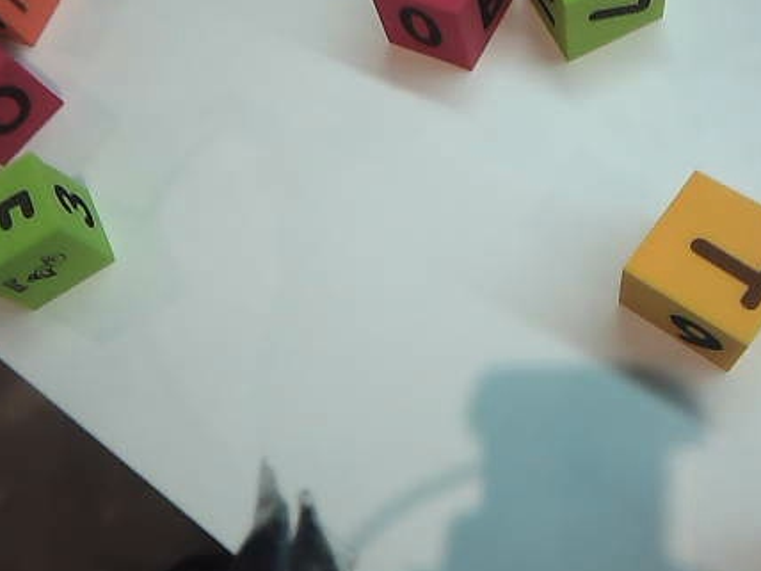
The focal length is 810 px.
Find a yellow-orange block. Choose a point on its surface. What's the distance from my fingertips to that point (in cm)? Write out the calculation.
Where the fingertips would meet: at (290, 525), depth ≈ 9.6 cm
Yellow-orange block: at (713, 267), depth ≈ 30.0 cm
Forward = object depth - fingertip depth = 30.0 - 9.6 = 20.4 cm
Right of the fingertips ≈ 13.7 cm
Down from the fingertips ≈ -1.6 cm
Straight-line distance = √(forward² + right² + down²) = √(20.4² + 13.7² + (-1.6)²) = 24.6 cm
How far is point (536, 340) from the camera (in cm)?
35.5
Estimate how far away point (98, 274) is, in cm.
42.6
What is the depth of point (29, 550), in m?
1.191
